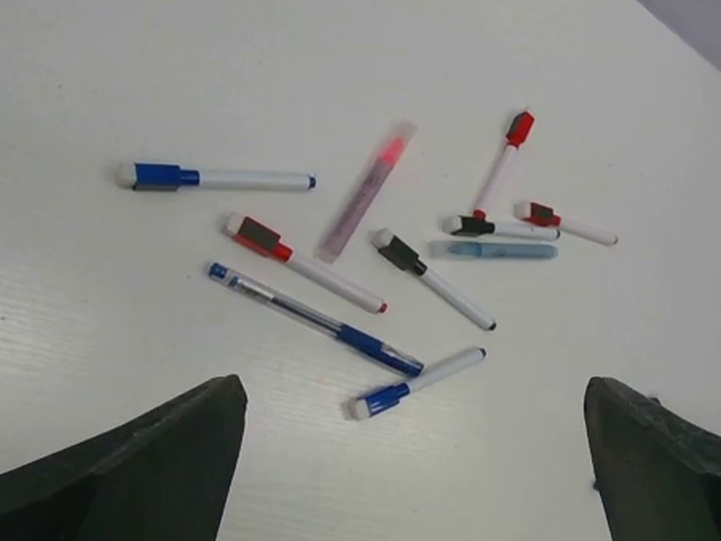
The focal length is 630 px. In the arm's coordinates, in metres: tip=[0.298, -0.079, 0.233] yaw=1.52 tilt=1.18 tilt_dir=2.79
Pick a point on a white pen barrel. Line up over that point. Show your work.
White pen barrel: at (428, 278)
Going straight down, the gripper lands at: (187, 419)
Offset right in the image ≈ 0.149 m
Offset up in the image ≈ 0.097 m
Image right, in the arm's axes = (cos(yaw), sin(yaw)) = (cos(1.52), sin(1.52)) = (0.051, 0.999)
Image up, in the arm's axes = (-sin(yaw), cos(yaw)) = (-0.999, 0.051)
Move = offset right · image right + offset up · image up = 0.149 · (0.051, 0.999) + 0.097 · (-0.999, 0.051) = (-0.089, 0.154) m
Target = tip + move = (0.298, -0.079) + (-0.089, 0.154) = (0.209, 0.075) m
Length of the move = √((-0.089)² + 0.154²) = 0.178 m
Already lined up (within 0.02 m)? 0.178 ≥ 0.02, so no
